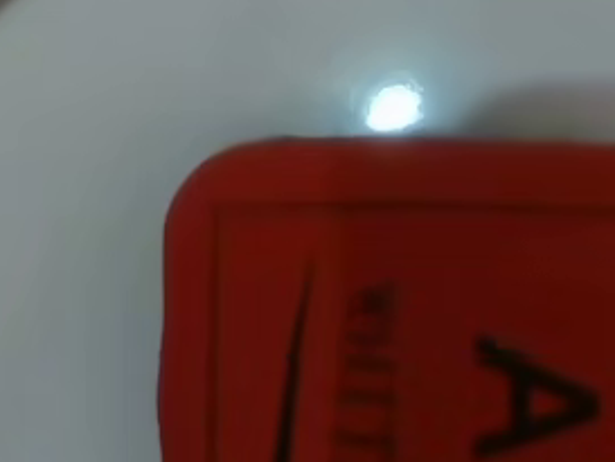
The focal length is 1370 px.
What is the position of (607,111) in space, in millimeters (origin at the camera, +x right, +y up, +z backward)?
(30, 12, -136)

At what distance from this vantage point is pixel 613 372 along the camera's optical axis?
0.116m

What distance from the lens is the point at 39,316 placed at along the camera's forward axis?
14.4 centimetres

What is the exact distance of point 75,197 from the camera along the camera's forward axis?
14.3 centimetres

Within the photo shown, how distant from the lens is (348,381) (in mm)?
119

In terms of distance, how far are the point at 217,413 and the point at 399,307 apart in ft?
0.061

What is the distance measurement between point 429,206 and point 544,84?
1.01 inches

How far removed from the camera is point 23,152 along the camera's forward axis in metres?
0.143

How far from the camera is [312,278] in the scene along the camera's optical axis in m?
0.119

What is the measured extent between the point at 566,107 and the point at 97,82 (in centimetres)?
4.7

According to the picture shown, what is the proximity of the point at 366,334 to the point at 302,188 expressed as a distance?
0.014 m

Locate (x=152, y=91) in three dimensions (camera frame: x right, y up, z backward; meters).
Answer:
(-0.016, 0.014, -0.140)

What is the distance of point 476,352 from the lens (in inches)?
4.61

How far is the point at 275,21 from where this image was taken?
0.455 feet

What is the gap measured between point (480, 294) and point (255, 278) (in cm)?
2.0

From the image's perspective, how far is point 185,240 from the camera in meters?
0.121

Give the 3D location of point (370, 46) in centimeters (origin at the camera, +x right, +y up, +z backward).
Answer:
(0.6, 1.8, -13.8)
